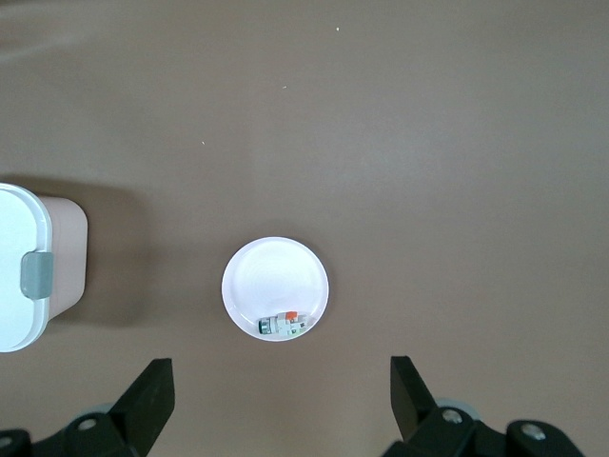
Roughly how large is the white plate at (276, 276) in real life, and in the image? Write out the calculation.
True size ≈ 18.3 cm
Edge pixels: (222, 289), (328, 289)
Apparent size = 328 − 222 = 106 px
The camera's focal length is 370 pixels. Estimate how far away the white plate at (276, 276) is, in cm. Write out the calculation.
Depth = focal length × true size / apparent size = 370 × 18.3 / 106 = 63.9 cm
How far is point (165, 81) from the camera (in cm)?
61.9
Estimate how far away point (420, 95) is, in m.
0.612
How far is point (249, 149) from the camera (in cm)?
62.8
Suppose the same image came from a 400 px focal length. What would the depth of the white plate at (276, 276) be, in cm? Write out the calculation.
Depth = focal length × true size / apparent size = 400 × 18.3 / 106 = 69.1 cm
